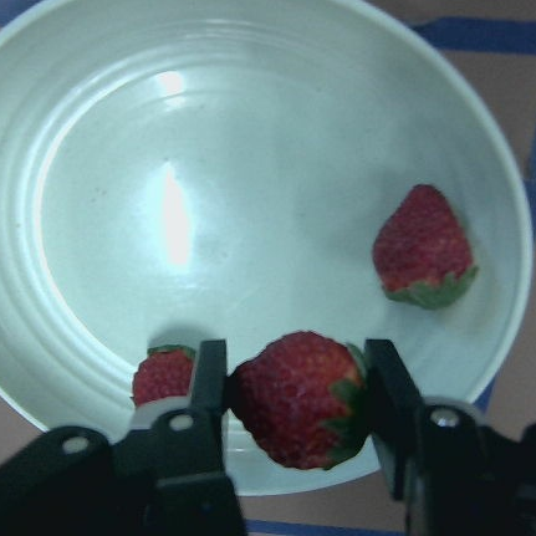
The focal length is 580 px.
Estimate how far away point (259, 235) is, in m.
0.205
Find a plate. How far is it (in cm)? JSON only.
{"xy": [173, 157], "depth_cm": 19.2}
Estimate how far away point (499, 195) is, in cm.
17.6
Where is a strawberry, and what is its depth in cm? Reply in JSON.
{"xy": [424, 265], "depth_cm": 17.5}
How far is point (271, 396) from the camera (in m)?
0.136
